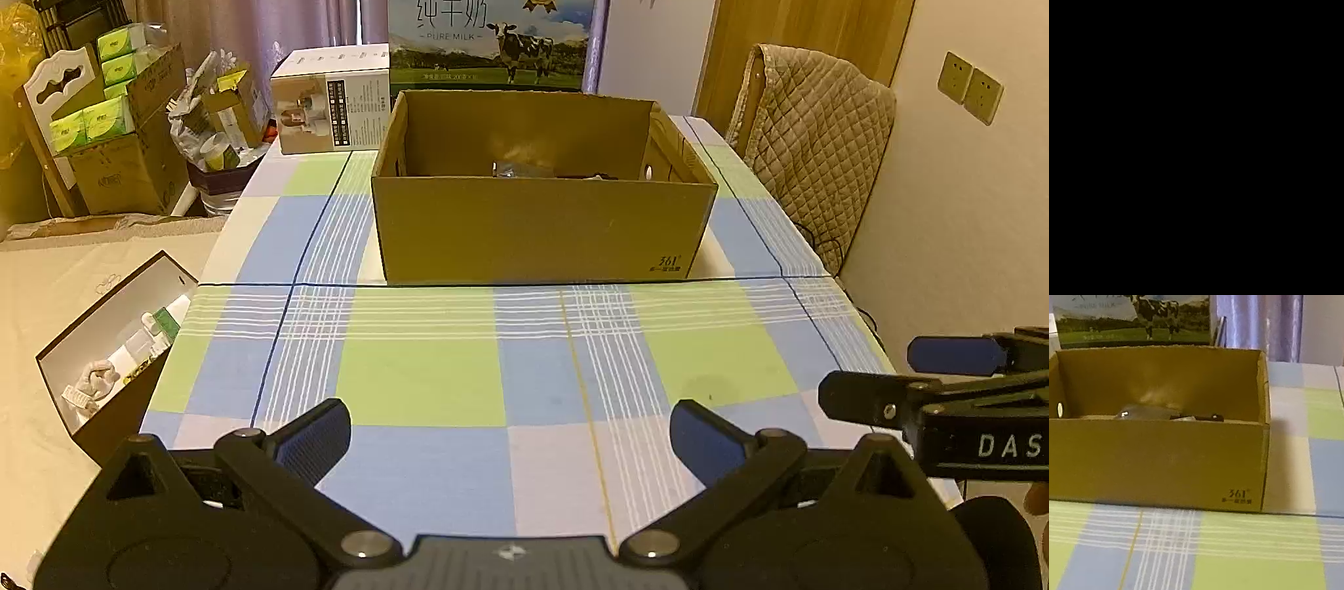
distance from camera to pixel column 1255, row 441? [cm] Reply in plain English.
43.8 centimetres or so.
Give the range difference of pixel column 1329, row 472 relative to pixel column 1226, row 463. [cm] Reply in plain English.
Roughly 10.5 centimetres farther from the camera.
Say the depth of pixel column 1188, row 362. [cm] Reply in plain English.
Maybe 62.2 centimetres.
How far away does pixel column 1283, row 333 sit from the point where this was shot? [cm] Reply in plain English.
Pixel column 1283, row 333 sits about 165.3 centimetres away.
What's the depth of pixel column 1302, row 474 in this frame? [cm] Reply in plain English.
Depth: 56.3 centimetres.
